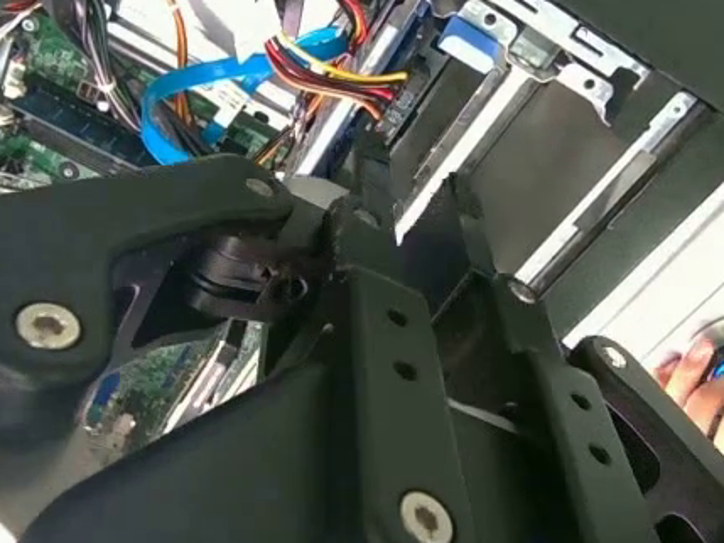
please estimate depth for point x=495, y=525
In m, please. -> Roughly 0.077 metres from the viewpoint.
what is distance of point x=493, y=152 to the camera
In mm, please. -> About 362 millimetres.
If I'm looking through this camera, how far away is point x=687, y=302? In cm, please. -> 43.8 centimetres from the camera.
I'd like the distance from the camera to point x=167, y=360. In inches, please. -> It's roughly 18.4 inches from the lens.
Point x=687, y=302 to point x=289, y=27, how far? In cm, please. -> Roughly 34.2 centimetres.
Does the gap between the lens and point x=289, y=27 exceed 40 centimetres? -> No.
